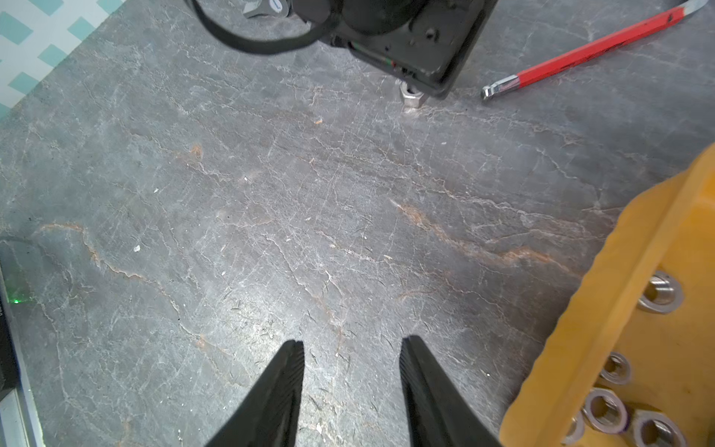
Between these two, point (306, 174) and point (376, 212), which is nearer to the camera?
point (376, 212)

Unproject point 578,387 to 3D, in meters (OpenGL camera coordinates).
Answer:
(0.099, -0.069, -0.110)

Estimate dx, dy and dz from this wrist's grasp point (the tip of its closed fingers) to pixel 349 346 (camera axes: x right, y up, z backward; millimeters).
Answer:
(-3, -41, -98)

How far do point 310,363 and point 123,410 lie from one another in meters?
0.175

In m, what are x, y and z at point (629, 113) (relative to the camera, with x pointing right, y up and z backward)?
(0.215, 0.077, -0.193)

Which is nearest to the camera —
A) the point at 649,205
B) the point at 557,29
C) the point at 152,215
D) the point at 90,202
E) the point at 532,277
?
the point at 649,205

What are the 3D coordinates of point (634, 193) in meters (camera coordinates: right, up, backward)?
(0.203, 0.017, -0.180)

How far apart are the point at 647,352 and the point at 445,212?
0.470 ft

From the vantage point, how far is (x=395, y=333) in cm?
18.9

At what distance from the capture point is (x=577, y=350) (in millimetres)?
124

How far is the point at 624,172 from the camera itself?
0.184m

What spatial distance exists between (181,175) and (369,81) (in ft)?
0.715

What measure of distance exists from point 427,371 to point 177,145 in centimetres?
32.4

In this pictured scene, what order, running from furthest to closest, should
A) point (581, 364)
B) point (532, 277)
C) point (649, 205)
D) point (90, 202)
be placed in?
point (90, 202), point (532, 277), point (649, 205), point (581, 364)

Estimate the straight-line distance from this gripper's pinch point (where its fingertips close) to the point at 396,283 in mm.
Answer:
109

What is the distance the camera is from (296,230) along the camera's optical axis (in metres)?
0.226

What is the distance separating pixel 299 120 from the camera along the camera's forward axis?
25.5 centimetres

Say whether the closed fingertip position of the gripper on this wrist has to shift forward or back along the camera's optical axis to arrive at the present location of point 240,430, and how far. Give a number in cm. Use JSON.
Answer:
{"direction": "back", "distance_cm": 4.1}

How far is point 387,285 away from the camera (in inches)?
7.84

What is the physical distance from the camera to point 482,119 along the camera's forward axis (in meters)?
0.216

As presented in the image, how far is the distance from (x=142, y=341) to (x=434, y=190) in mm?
292

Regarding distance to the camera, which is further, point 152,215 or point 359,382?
point 152,215

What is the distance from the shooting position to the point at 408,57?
13.9 centimetres

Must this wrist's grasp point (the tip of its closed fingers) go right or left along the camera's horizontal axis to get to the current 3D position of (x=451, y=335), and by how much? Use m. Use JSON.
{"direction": "right", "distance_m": 0.071}

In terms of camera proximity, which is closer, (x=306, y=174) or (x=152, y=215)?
(x=306, y=174)

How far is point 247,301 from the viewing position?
0.219 m

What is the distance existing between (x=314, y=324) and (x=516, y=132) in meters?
0.222
